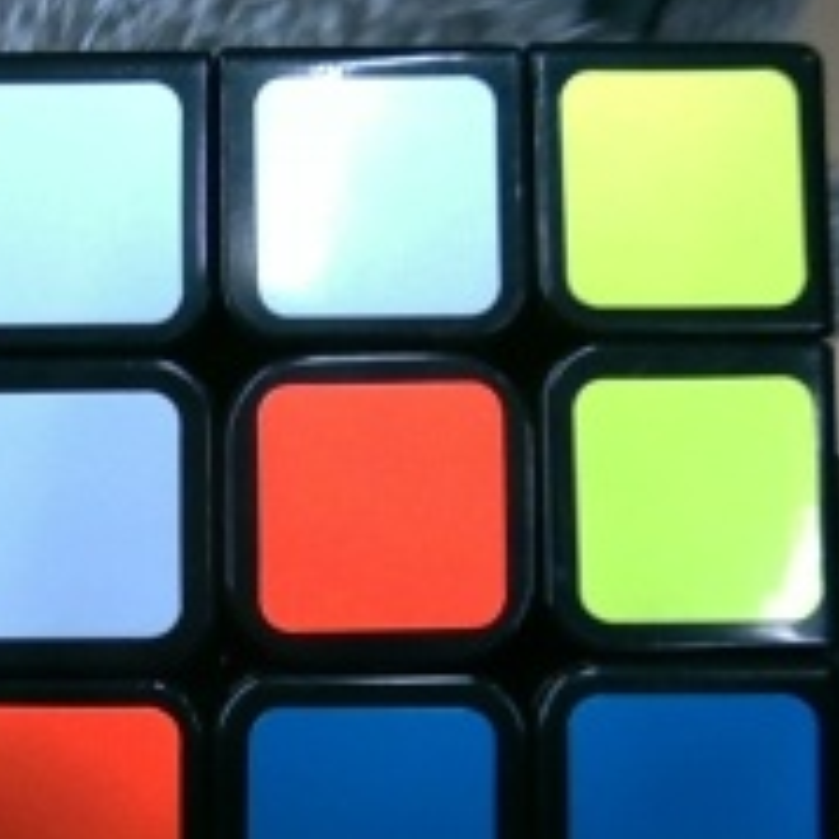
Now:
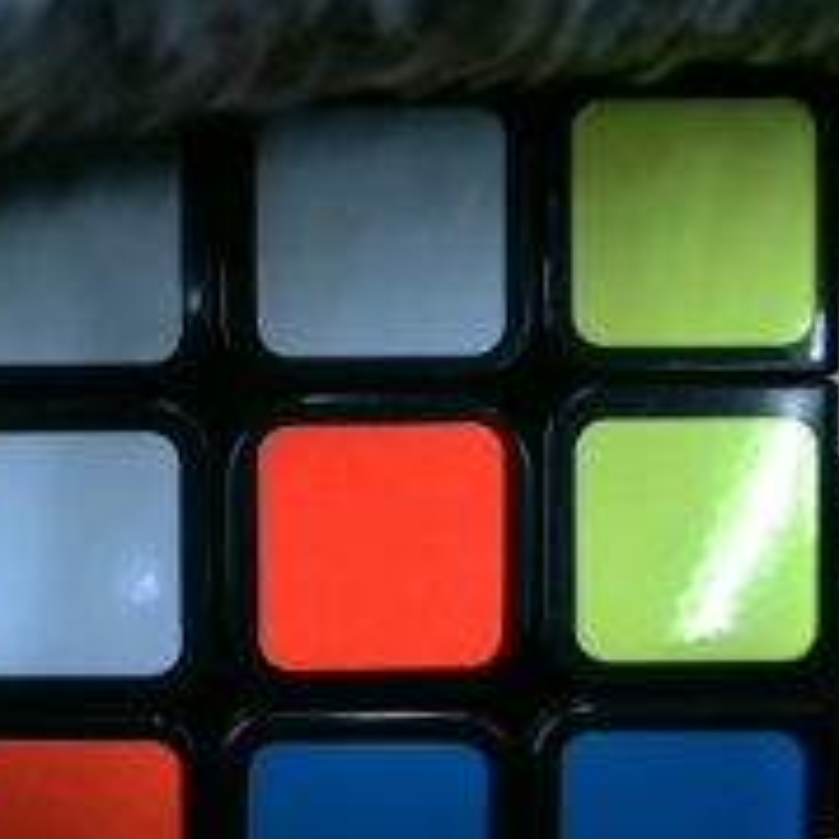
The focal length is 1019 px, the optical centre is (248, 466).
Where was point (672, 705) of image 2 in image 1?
moved
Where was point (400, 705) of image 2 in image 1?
moved
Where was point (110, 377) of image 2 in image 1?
moved
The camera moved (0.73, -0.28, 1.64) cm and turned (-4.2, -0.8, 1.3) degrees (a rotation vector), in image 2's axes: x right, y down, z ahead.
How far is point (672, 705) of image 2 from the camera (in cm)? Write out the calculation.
In image 1: it moved, so can't triangulate
Depth by eye ~ 6.7 cm
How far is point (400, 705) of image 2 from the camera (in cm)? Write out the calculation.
In image 1: it moved, so can't triangulate
Depth by eye ~ 6.8 cm
